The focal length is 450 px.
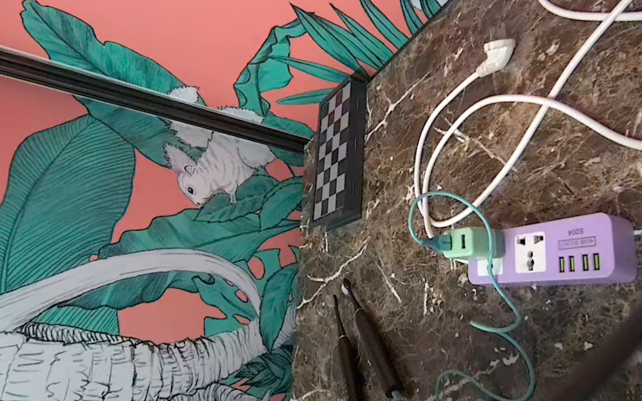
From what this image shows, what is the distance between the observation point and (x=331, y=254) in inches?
32.53

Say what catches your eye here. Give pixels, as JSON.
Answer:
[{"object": "teal cable", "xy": [531, 372]}]

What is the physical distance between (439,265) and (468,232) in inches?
5.96

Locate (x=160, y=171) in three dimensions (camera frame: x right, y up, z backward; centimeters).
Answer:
(-31.8, 5.5, -93.9)

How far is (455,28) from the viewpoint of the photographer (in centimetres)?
60.2

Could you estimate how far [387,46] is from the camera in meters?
0.773

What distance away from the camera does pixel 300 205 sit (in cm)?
106.0

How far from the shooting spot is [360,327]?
2.161 ft

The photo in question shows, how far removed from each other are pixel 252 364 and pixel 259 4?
629 millimetres

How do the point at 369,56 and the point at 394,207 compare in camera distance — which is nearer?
the point at 394,207

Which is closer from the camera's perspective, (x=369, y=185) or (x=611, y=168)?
(x=611, y=168)

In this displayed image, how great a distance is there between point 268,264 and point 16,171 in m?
0.473

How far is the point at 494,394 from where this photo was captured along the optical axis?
0.433 metres

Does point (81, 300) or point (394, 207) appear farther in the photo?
point (81, 300)

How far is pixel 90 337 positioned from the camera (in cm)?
81.4

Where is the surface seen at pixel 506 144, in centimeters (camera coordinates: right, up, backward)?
(21.1, 5.9, -48.1)

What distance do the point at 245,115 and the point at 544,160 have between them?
2.331 ft

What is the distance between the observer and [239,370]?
0.905 meters
